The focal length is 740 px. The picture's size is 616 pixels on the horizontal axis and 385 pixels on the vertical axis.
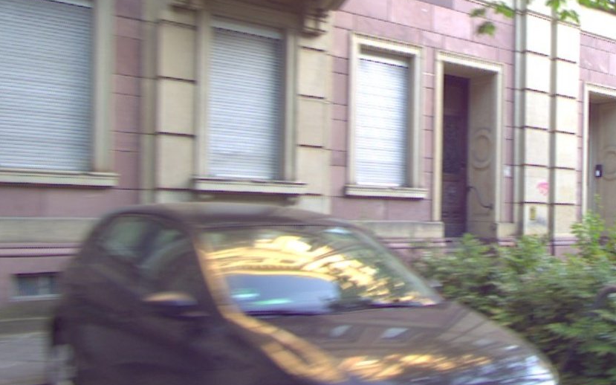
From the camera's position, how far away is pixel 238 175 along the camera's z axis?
9.14m

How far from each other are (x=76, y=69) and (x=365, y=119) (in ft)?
12.7

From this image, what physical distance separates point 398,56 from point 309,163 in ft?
7.77

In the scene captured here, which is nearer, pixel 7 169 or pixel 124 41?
pixel 7 169

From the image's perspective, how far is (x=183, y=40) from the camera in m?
8.68

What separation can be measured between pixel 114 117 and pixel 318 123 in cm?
253

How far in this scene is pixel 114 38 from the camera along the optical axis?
840cm

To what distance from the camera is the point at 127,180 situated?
8.44m

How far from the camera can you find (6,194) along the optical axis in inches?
307

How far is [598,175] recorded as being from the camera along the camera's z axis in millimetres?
14172

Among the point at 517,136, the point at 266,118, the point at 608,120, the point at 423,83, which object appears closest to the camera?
the point at 266,118

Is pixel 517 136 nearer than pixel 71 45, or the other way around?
pixel 71 45

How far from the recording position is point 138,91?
850 centimetres

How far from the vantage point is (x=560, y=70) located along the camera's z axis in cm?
1232

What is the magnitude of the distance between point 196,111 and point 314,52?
1.81 metres

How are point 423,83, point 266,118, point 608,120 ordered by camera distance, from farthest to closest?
1. point 608,120
2. point 423,83
3. point 266,118

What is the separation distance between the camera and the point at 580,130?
505 inches

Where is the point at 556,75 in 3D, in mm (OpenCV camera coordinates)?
(4264, -1944, 12278)

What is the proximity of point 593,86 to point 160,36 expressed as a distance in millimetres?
8200

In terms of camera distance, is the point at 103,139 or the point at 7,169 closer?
the point at 7,169

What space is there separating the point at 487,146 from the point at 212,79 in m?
4.98

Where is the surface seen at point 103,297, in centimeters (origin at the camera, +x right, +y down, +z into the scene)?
(-118, 60, 453)

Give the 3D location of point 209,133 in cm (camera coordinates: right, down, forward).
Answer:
(-112, -66, 890)
